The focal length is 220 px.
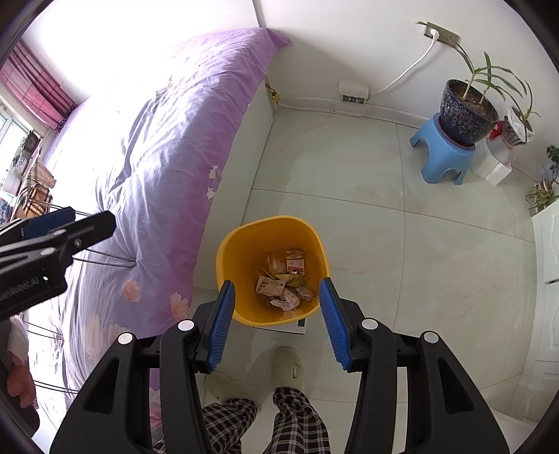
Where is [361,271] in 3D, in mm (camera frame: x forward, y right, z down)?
(735, 301, 152)

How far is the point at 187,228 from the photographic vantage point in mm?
437

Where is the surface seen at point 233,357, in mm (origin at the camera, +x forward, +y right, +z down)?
(702, -172, 483)

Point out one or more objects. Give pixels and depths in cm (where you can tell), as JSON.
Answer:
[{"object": "blue stool", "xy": [444, 157], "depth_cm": 65.2}, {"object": "white cabinet", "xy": [549, 279]}, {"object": "yellow bin", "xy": [271, 224], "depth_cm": 46.0}, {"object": "purple floral sheet", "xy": [157, 140], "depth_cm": 43.2}]

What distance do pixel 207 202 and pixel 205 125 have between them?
0.192m

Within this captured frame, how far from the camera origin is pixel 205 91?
46.5 cm

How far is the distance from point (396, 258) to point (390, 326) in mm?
258

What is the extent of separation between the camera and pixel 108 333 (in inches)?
11.80

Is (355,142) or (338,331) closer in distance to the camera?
(338,331)

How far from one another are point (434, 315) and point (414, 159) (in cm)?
70.5

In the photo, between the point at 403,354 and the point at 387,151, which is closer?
the point at 403,354

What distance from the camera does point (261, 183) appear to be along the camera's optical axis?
0.917m

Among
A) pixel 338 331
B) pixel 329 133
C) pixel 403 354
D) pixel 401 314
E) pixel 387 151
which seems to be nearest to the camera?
pixel 403 354

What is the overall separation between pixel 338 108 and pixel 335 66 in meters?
0.258

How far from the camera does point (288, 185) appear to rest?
2.931 feet

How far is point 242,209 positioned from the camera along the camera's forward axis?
859 millimetres

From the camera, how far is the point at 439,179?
758mm

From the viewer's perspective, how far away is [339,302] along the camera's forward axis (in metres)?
0.101
